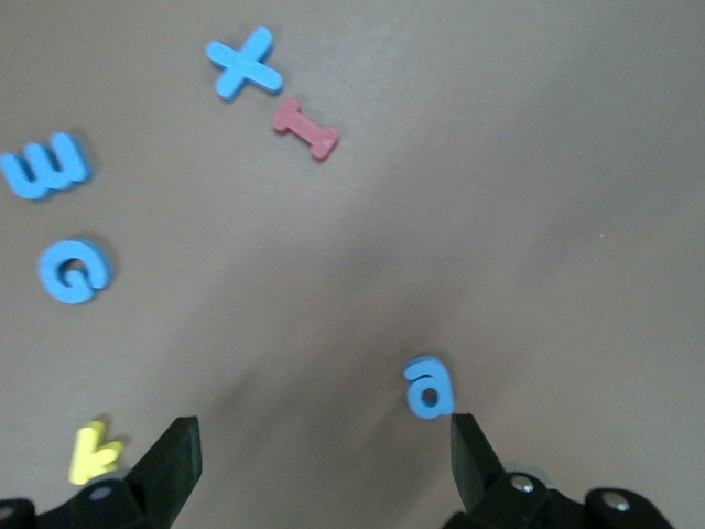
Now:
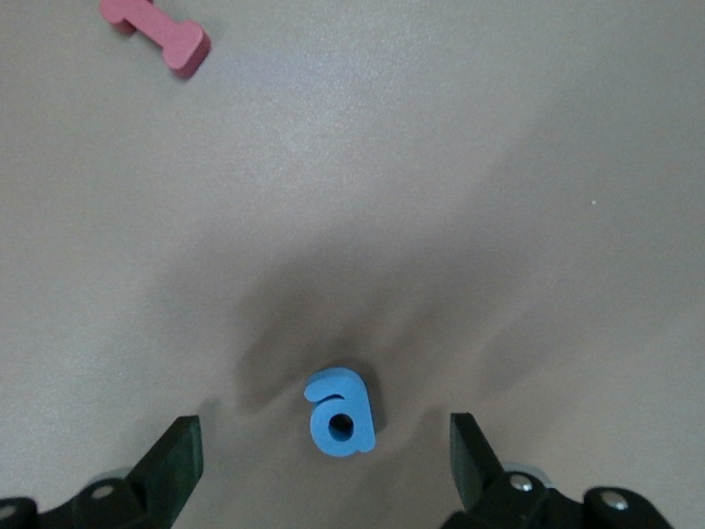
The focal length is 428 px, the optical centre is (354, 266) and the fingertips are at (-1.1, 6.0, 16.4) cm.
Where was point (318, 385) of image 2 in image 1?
[414, 368]
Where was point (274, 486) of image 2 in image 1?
[376, 441]
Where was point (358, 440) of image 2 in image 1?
[441, 407]
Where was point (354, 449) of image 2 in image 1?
[438, 413]
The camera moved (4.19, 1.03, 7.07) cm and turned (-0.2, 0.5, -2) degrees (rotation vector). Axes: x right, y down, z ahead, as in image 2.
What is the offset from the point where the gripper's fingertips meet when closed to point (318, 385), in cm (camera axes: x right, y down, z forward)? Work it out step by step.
Same point in image 1: (414, 368)
Lens distortion: small
Corrected for the turn = (414, 368) rotated by (0.2, -0.5, 2) degrees = (407, 368)
Parallax in x = 407 - 318 = 89 px
Pixels from centre = 407 - 354 = 53 px
Depth = (focal length * move right - pixels from centre * move ahead) / parallax = (428 * 4.19 - 53 * 7.07) / 89 = (1793.32 - 374.71) / 89 = 1418.61 / 89 = 15.9 cm
Right of the camera = (x - centre x) * depth / focal length = (318 - 354) * 15.9 / 428 = -1.3 cm
Down from the camera = (y - centre y) * depth / focal length = (385 - 266) * 15.9 / 428 = 4.4 cm
Offset = (right, down, depth) - fingertips = (-1.3, 4.4, 15.9) - (-1.1, 6.0, 16.4) = (-0.2, -1.6, -0.5) cm
Between the fingers? maybe
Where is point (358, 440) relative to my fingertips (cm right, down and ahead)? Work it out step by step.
Same point in image 1: (441, 407)
Lens distortion: small
Corrected for the turn = (441, 407) rotated by (0.2, -0.5, 2) degrees = (432, 408)
Parallax in x = 432 - 358 = 74 px
Pixels from centre = 432 - 354 = 78 px
Depth = (focal length * move right - pixels from centre * move ahead) / parallax = (428 * 4.19 - 78 * 7.07) / 74 = (1793.32 - 551.46) / 74 = 1241.86 / 74 = 16.8 cm
Right of the camera = (x - centre x) * depth / focal length = (358 - 354) * 16.8 / 428 = 0.2 cm
Down from the camera = (y - centre y) * depth / focal length = (440 - 266) * 16.8 / 428 = 6.8 cm
Offset = (right, down, depth) - fingertips = (0.2, 6.8, 16.8) - (-1.1, 6.0, 16.4) = (1.3, 0.8, 0.4) cm
Between the fingers? yes
